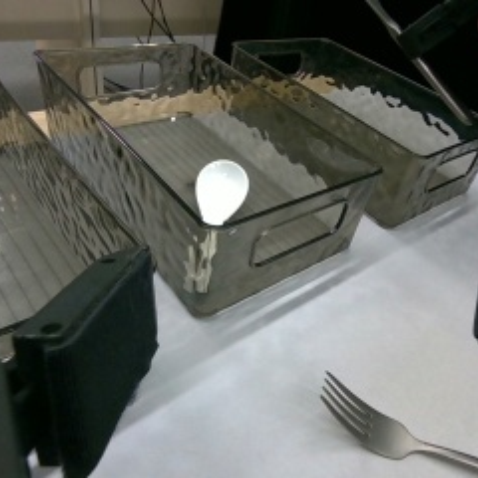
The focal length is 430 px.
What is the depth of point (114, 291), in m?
0.08
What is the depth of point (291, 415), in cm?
23.5
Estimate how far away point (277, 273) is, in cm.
29.8
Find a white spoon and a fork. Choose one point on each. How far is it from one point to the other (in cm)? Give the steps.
White spoon: at (222, 176), depth ~ 35.8 cm
Fork: at (383, 435), depth ~ 23.3 cm
Offset in the image plane ~ 19.0 cm
Depth offset = 35.8 - 23.3 = 12.5 cm
Total distance = sqrt(offset in the image plane**2 + depth offset**2) = sqrt(19.0**2 + 12.5**2) = 22.7 cm
